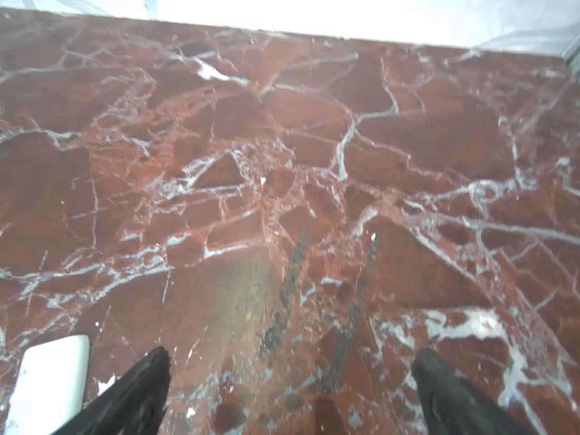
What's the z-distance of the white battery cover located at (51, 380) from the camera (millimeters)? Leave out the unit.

140

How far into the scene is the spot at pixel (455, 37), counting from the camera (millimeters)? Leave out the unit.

349

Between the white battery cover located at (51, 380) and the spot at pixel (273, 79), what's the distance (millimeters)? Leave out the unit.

305

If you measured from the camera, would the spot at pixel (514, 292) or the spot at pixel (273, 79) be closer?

spot at pixel (514, 292)

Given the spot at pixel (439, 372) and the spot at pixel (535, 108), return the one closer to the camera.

spot at pixel (439, 372)

